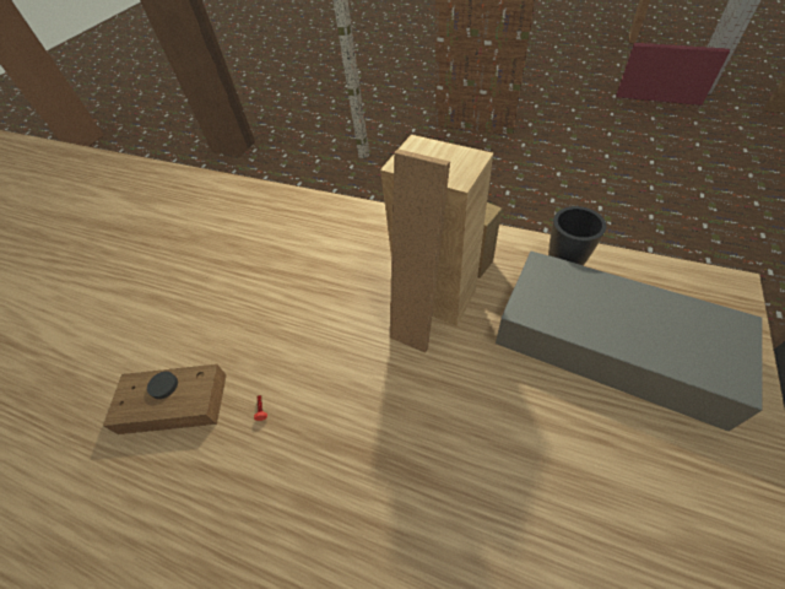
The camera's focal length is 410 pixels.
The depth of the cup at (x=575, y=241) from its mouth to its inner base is 9 cm.
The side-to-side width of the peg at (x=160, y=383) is 3 cm.
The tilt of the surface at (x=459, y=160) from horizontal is 0 deg.
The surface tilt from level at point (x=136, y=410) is 0 deg.
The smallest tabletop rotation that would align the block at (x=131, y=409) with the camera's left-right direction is 4 deg.
